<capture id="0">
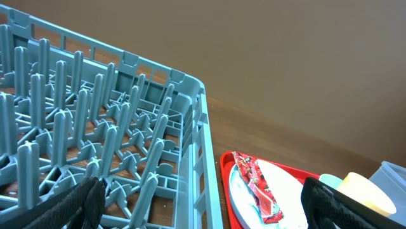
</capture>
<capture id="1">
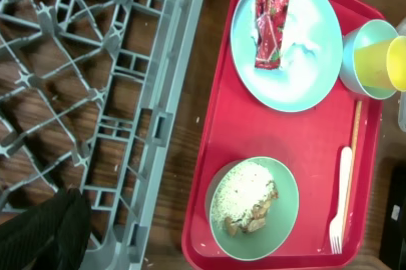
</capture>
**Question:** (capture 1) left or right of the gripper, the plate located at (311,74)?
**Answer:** right

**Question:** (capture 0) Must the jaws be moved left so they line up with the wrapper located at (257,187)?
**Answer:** nope

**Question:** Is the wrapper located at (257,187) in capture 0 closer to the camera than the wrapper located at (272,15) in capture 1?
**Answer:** yep

